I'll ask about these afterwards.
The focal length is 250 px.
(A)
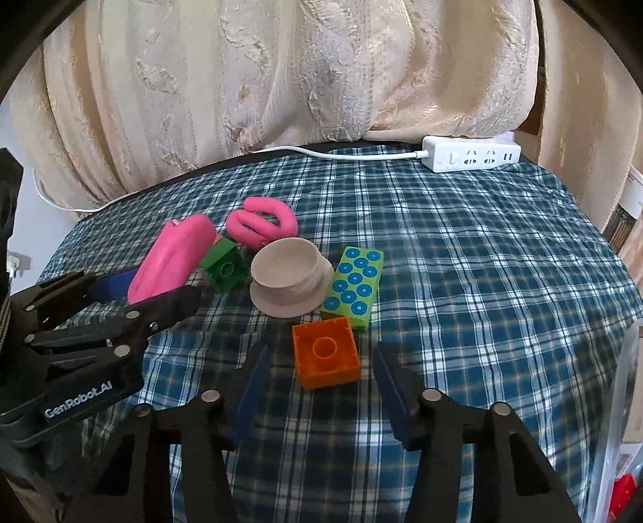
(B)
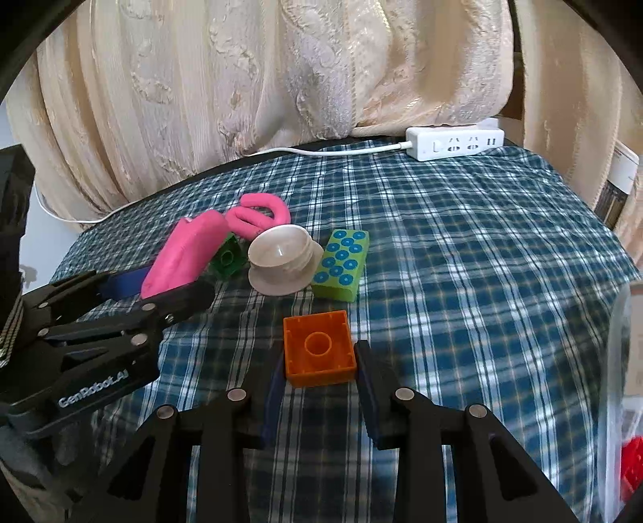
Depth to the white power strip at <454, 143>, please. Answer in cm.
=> 27.8 centimetres
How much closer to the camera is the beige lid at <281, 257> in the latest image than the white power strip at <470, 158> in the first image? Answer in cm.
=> 8.7 centimetres
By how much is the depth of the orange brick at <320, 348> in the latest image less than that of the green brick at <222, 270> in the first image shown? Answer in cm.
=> 6.6 centimetres
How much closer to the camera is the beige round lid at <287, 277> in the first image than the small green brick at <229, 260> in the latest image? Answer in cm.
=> 4.0 centimetres
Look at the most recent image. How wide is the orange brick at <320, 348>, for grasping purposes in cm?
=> 3.1 centimetres
